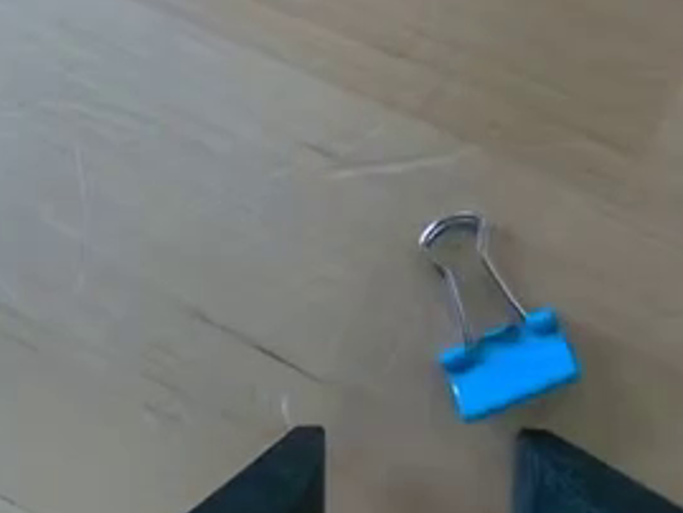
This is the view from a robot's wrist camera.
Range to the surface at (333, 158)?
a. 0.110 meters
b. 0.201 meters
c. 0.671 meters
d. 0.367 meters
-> a. 0.110 meters
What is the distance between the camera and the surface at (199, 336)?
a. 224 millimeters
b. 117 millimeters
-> b. 117 millimeters
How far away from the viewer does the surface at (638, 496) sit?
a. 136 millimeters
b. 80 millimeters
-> b. 80 millimeters
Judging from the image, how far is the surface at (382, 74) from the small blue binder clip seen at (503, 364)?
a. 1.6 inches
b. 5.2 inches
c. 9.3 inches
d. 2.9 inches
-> a. 1.6 inches
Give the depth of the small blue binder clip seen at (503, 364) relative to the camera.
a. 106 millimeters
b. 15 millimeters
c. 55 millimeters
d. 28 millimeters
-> a. 106 millimeters
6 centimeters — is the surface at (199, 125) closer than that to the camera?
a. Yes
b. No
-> b. No
